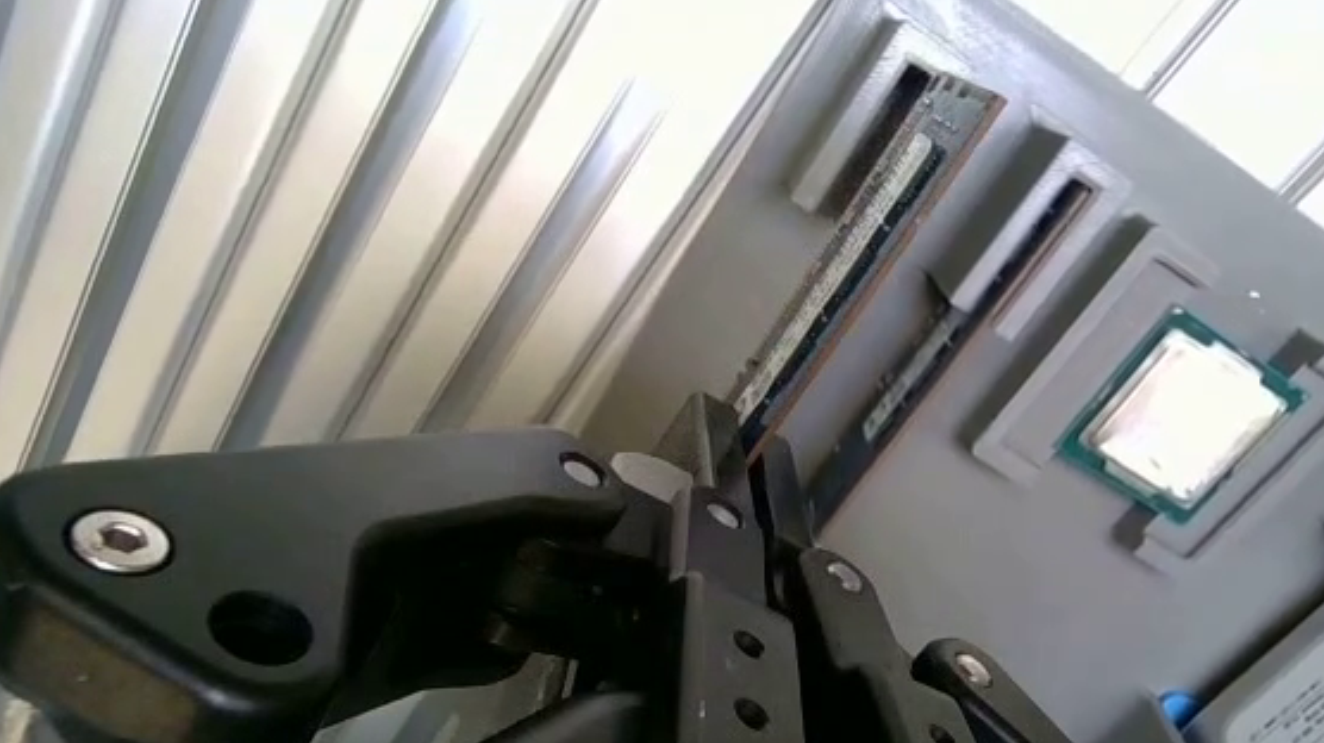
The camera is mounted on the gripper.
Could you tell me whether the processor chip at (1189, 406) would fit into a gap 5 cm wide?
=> yes
